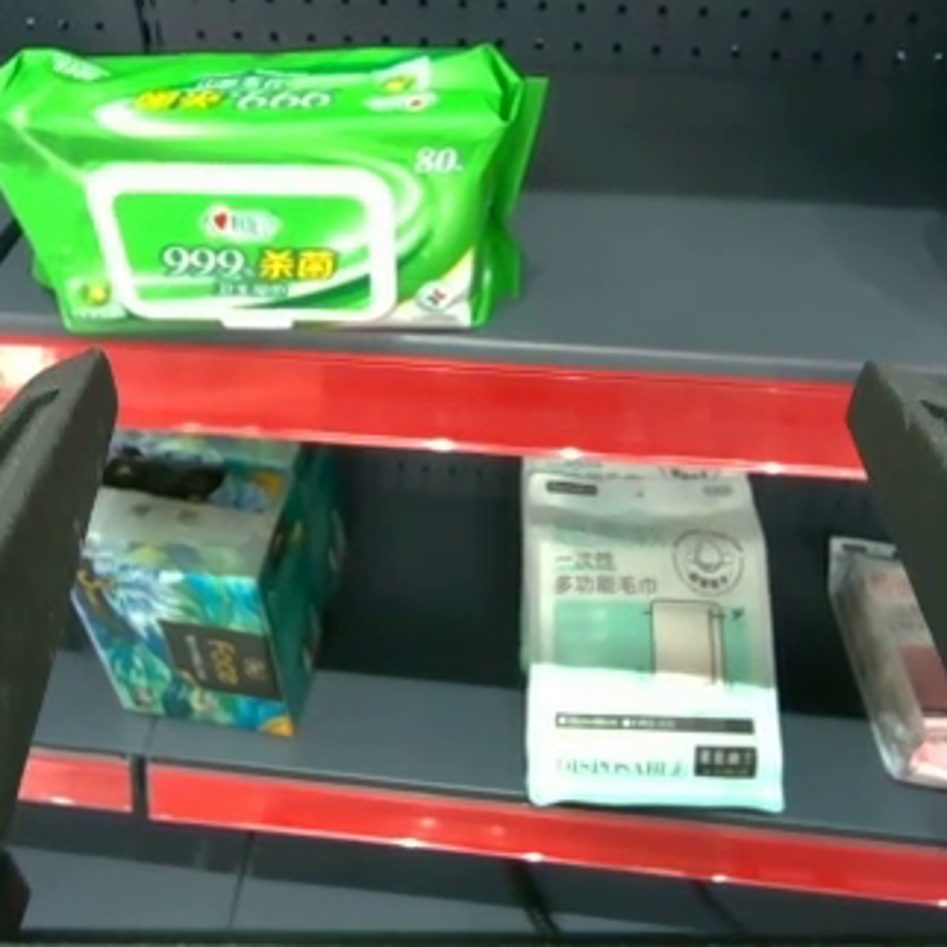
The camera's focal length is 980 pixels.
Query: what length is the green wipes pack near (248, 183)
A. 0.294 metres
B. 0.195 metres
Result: B
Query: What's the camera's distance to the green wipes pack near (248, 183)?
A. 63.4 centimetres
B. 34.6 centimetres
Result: B
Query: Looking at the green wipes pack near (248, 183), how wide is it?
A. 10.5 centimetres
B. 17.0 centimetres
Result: A
